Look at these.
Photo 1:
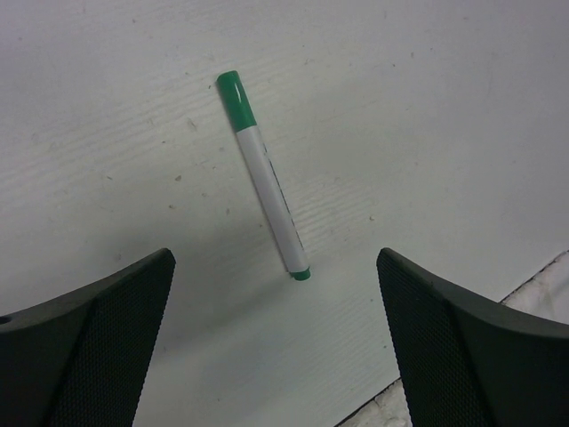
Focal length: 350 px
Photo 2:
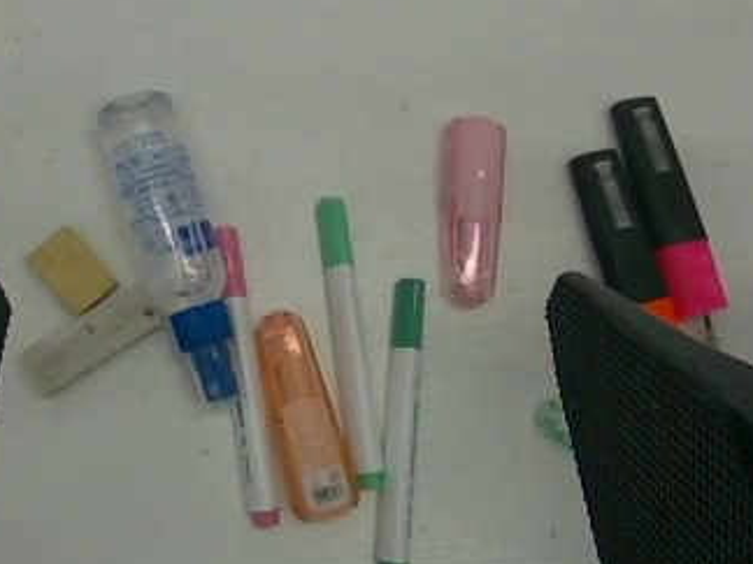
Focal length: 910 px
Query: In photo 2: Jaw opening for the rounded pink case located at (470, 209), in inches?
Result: 1.0 inches
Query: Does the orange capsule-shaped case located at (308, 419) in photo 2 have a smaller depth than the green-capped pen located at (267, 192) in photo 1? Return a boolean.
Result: false
